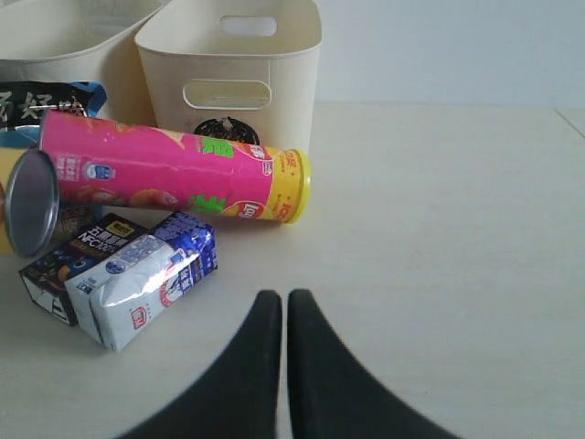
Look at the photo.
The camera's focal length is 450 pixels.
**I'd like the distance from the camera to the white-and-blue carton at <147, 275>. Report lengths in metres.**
~0.303 metres

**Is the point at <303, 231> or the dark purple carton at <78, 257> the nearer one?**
the dark purple carton at <78, 257>

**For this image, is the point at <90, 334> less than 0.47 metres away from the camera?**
yes

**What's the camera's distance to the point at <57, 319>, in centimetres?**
~33.3 centimetres

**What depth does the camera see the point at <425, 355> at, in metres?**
~0.314 metres

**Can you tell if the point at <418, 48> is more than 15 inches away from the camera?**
yes

